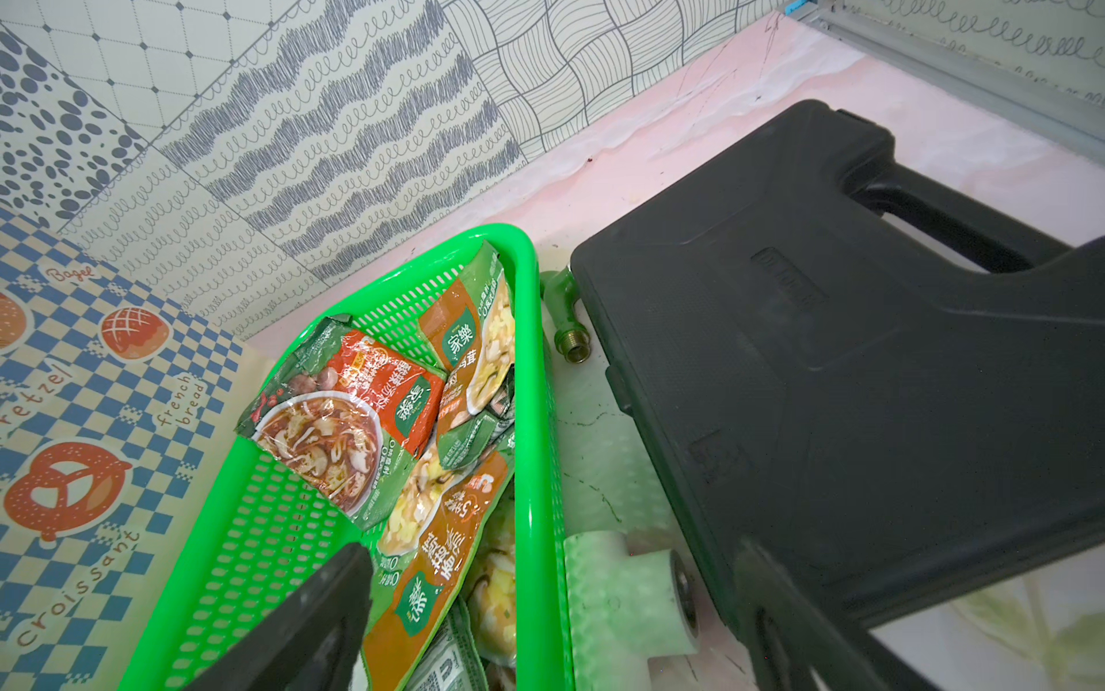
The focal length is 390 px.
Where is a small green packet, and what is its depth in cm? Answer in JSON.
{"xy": [450, 668], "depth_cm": 18.9}
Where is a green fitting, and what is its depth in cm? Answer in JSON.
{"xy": [558, 281], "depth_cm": 33.4}
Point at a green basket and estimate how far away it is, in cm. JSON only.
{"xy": [270, 531], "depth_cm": 28.1}
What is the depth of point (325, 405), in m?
0.325
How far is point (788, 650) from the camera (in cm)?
7.4
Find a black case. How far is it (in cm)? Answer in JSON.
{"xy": [861, 394], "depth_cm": 14.7}
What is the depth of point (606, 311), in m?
0.232
